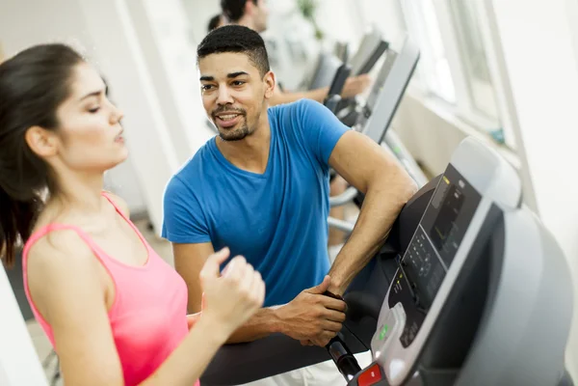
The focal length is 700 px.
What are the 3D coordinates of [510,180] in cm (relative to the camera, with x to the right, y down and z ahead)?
(26, -1, 81)

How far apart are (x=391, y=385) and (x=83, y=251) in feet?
1.41

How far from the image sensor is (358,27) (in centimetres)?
709

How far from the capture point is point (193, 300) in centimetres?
156

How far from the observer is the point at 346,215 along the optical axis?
4492 mm

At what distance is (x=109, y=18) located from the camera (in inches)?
180

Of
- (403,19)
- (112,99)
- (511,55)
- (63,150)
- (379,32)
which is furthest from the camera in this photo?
(403,19)

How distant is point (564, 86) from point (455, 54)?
215cm

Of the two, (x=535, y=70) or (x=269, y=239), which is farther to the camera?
(x=535, y=70)

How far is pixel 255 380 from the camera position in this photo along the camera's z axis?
146 cm

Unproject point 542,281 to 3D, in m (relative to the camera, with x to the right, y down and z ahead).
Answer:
(0.28, 0.10, 0.76)

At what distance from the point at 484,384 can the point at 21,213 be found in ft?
2.26

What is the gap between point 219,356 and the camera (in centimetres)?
144

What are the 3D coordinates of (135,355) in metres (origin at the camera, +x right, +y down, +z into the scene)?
(-0.22, 0.23, 1.00)

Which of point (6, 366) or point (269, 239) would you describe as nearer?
point (6, 366)

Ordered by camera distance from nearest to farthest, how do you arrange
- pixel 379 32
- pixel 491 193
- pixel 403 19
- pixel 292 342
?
pixel 491 193 < pixel 292 342 < pixel 379 32 < pixel 403 19

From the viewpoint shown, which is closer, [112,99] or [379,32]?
[379,32]

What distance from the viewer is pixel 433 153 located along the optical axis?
4801 millimetres

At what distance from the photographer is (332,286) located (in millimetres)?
1426

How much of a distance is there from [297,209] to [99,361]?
81cm

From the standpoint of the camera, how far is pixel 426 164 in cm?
523

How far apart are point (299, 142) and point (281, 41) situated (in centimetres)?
590

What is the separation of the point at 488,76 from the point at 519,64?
206 centimetres
